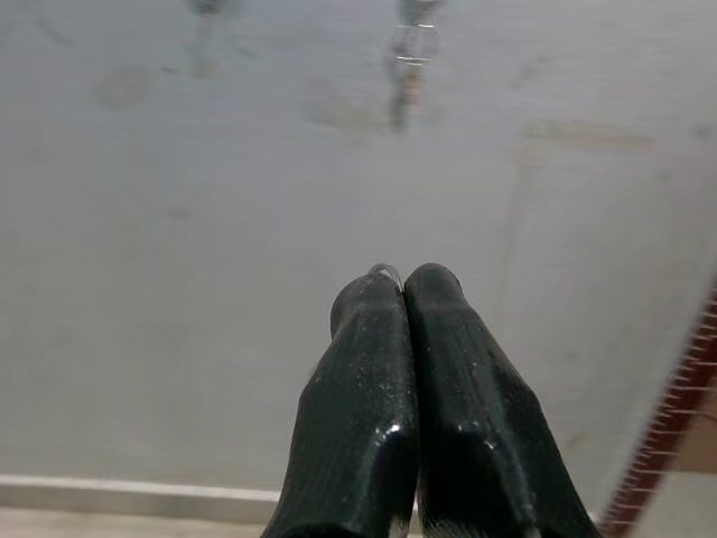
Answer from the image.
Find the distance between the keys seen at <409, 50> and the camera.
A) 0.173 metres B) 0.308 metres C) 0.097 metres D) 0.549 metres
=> D)
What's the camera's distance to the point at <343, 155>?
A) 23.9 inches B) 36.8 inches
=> A)
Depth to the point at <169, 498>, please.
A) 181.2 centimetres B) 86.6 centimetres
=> B)
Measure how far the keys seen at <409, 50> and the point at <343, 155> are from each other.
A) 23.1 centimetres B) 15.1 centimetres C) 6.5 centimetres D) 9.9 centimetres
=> B)
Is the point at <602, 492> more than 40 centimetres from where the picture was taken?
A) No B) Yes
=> B)
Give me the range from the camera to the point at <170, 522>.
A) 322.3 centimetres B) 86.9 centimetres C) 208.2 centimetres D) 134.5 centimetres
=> B)
